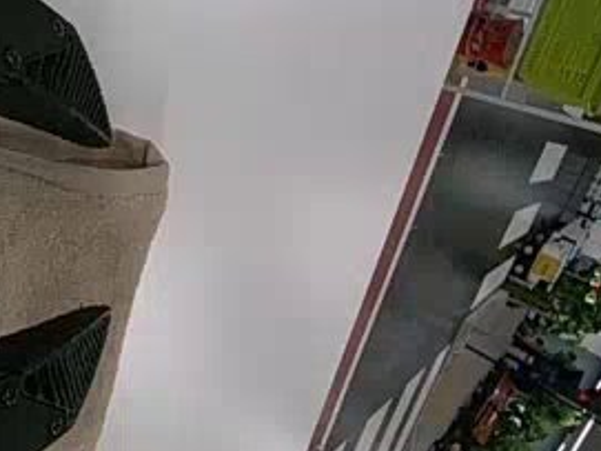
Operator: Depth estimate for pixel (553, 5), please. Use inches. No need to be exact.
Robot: I'd estimate 48 in.
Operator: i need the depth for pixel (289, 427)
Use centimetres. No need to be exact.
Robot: 61 cm from the camera.
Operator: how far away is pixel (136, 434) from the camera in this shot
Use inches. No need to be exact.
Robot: Depth: 15 in.
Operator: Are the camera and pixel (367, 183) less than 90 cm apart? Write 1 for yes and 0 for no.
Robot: 1
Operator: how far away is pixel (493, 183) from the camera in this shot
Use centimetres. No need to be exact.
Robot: Looks like 468 cm.
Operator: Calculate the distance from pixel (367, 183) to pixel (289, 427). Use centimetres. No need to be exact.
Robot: It's about 34 cm.
